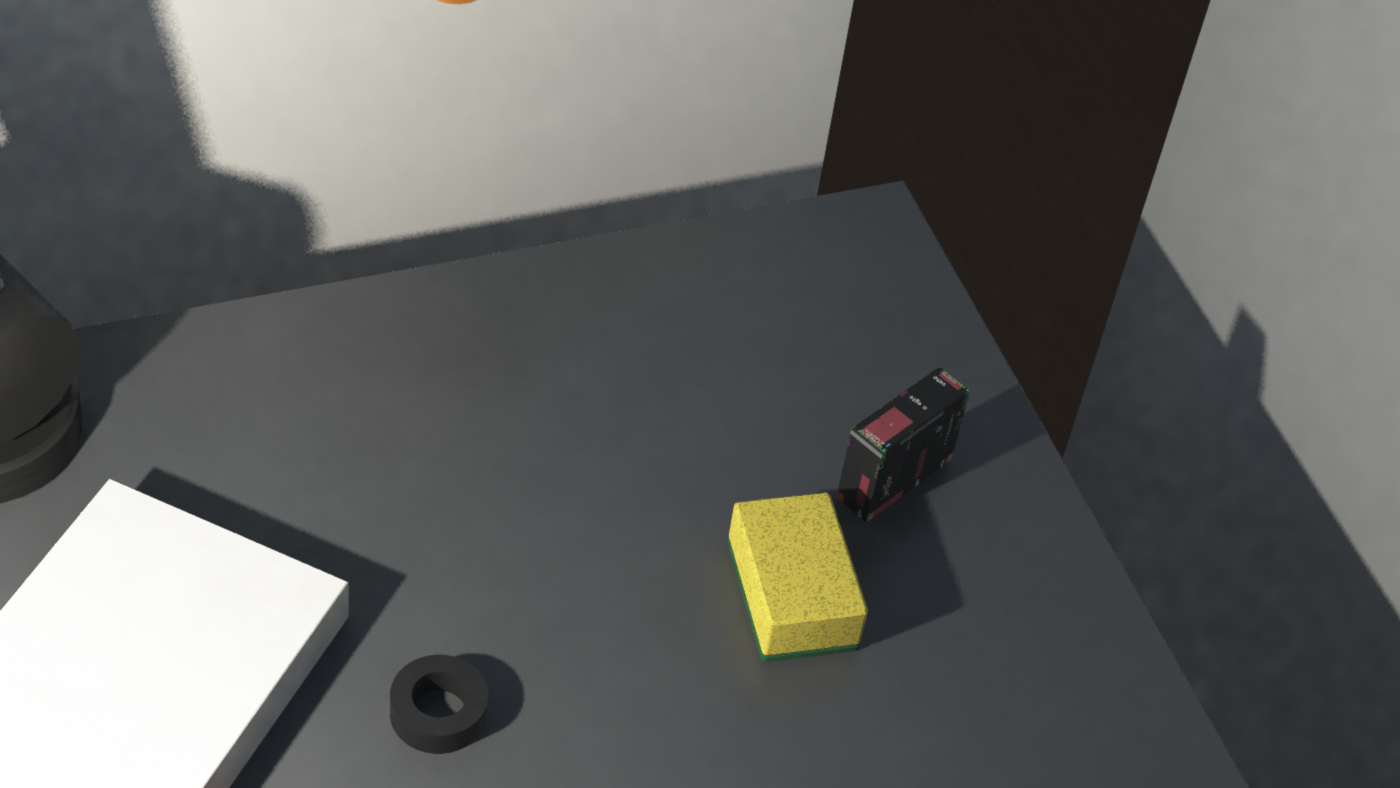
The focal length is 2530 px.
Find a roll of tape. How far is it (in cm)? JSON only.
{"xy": [438, 728], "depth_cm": 145.3}
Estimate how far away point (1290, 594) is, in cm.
186.9
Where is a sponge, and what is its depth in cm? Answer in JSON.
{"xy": [796, 577], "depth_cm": 152.6}
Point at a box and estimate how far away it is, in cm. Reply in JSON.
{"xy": [902, 444], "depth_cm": 157.4}
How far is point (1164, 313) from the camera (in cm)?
197.1
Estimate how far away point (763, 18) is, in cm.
186.5
